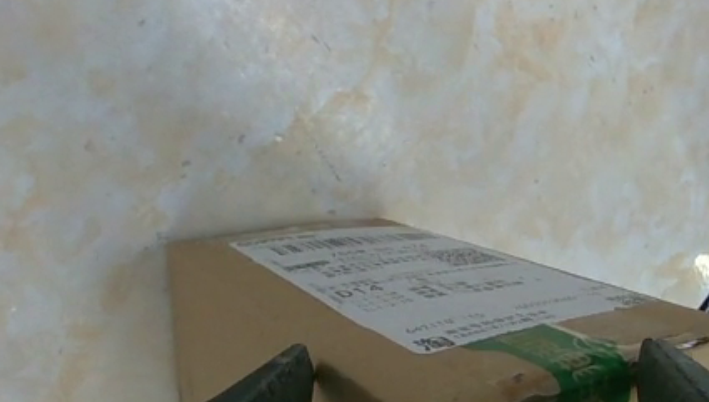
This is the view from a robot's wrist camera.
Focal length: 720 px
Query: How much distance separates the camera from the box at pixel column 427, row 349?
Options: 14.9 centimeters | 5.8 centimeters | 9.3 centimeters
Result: 14.9 centimeters
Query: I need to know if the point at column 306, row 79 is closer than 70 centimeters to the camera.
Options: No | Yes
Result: Yes
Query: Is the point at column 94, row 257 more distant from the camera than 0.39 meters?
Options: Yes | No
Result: No
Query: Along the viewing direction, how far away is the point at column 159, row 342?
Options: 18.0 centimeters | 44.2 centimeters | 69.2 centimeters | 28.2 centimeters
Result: 28.2 centimeters
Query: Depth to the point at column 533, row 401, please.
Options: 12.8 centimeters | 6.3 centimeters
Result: 12.8 centimeters
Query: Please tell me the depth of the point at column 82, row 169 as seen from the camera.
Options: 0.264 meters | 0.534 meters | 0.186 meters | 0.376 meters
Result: 0.264 meters
